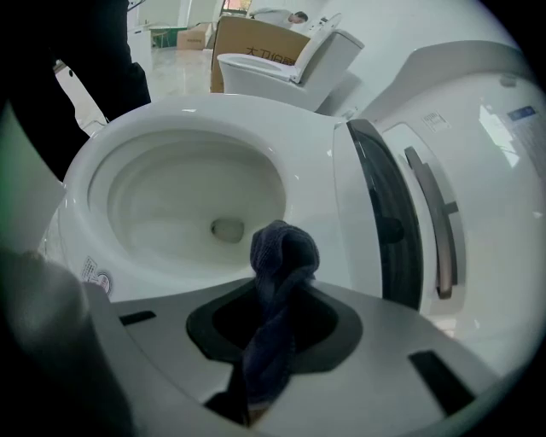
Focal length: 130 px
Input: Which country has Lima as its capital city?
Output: Peru
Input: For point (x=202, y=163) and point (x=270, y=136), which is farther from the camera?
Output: point (x=202, y=163)
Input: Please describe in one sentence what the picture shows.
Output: A wide-angle view from a gripper shows a dark blue cloth held in front of an open white toilet, with another white toilet, a cardboard box and a person's dark-clothed legs in the background.
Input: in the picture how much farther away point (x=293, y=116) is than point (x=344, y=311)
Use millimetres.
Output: 137
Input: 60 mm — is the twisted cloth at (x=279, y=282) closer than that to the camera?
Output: no
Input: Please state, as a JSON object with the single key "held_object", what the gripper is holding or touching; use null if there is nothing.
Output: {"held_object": "dark blue cloth"}
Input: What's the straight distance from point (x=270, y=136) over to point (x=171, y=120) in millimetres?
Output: 164
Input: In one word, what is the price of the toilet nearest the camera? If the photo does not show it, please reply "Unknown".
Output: Unknown
